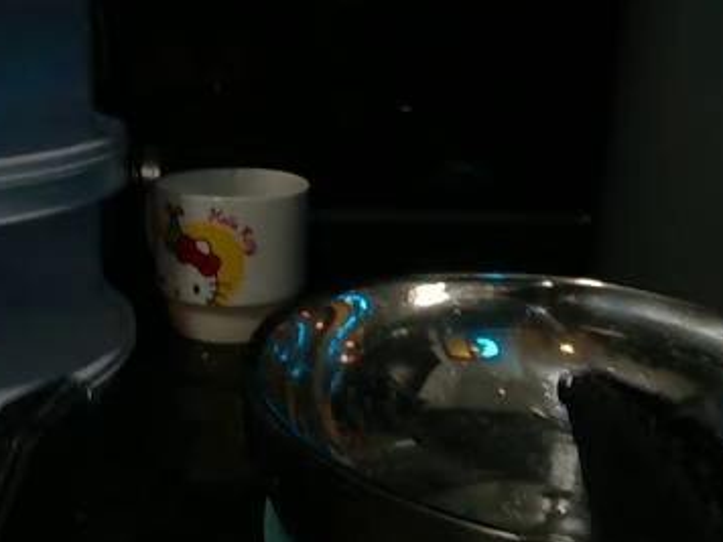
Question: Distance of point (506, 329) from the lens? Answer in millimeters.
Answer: 274

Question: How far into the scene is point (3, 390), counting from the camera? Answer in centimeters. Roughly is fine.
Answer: 33

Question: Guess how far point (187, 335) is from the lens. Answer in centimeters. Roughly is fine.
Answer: 43

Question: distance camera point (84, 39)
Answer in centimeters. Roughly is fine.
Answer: 37

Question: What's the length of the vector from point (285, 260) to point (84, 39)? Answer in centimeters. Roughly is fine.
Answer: 14

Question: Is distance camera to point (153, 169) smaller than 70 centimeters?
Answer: Yes.

